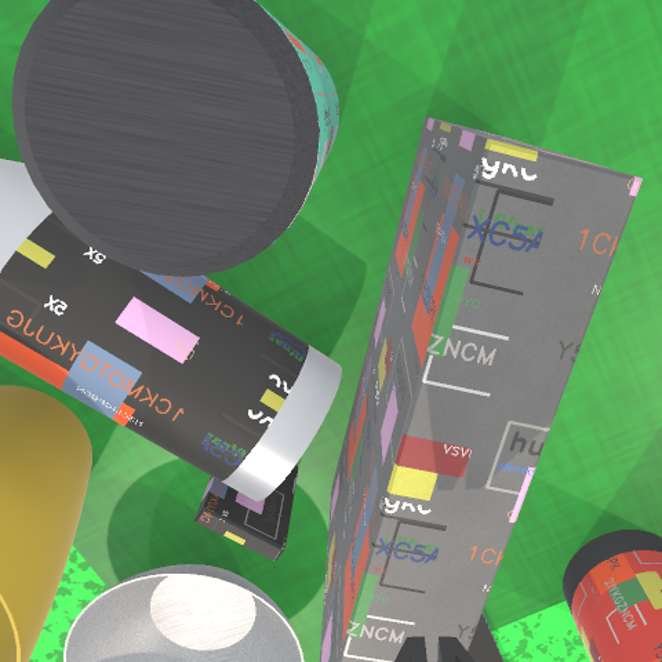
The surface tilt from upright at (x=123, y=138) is 90°.
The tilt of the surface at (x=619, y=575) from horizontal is 90°.
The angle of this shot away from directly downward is 20°.
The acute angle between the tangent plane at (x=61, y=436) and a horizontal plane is 77°.
